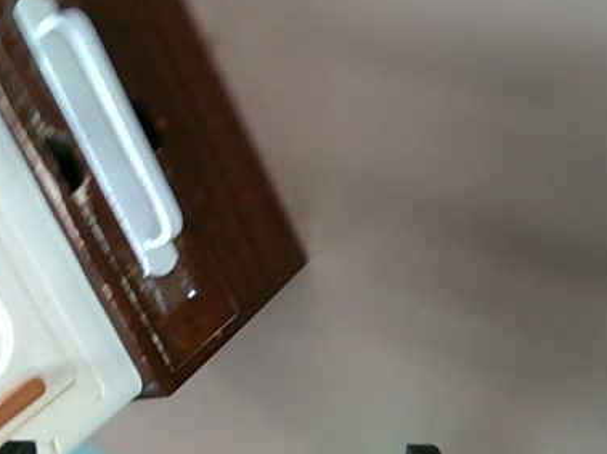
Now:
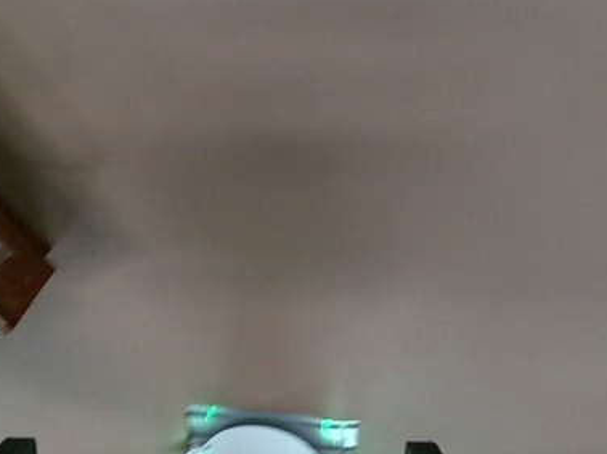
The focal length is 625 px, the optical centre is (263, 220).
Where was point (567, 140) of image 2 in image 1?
out of view
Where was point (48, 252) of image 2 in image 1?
[304, 265]
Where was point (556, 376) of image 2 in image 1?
out of view
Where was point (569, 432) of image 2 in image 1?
out of view
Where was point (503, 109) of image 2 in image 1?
out of view
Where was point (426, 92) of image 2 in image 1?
out of view
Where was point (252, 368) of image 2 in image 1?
out of view
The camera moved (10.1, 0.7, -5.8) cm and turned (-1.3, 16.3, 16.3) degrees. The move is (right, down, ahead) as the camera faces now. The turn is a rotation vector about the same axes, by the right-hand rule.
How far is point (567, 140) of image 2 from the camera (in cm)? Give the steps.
Match in image 1: out of view, so can't triangulate
Estimated depth ≈ 48.7 cm
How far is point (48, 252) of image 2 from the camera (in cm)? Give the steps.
Match in image 1: (304, 265)
Lens distortion: small
With the camera's turn undone = (304, 265) rotated by (1.3, -16.3, -16.3) degrees = (136, 264)
Disparity in x = 136 - 48 = 88 px
Pixels from centre = 136 - 263 = -127 px
Depth = (focal length × move right - pixels from centre × move ahead) / disparity = (625 × 10.1 - (-127) × (-5.8)) / 88 = (6312.5 - 736.6) / 88 = 5575.9 / 88 = 63.4 cm
